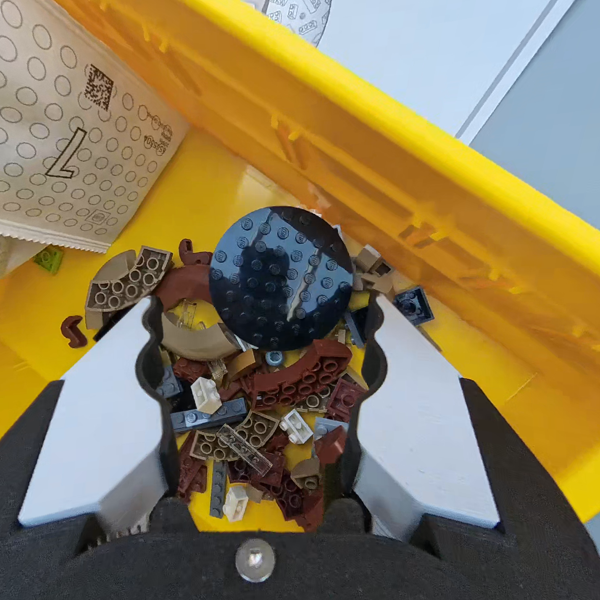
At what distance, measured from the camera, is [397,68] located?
16.2 centimetres

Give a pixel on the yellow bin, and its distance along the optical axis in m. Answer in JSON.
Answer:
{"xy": [364, 148], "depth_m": 0.081}

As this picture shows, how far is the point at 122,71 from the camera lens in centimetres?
12.8

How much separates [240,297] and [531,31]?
0.516ft

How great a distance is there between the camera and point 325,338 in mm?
165

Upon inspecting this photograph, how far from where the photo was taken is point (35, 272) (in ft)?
0.639

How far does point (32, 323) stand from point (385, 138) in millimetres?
232

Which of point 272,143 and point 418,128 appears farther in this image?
point 272,143

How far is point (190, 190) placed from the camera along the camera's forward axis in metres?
0.177

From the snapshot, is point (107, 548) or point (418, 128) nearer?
point (107, 548)

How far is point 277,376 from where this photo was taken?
0.157m

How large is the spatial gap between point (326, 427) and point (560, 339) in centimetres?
9.8

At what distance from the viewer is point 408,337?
107 millimetres

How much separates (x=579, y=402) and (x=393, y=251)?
8.7cm

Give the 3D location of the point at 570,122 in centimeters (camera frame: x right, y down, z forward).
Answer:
(10.8, -7.0, 15.5)

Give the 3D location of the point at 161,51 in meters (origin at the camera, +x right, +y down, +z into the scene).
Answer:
(-0.042, -0.073, 0.103)

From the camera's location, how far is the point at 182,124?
0.168 m

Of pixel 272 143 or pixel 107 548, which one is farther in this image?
pixel 272 143
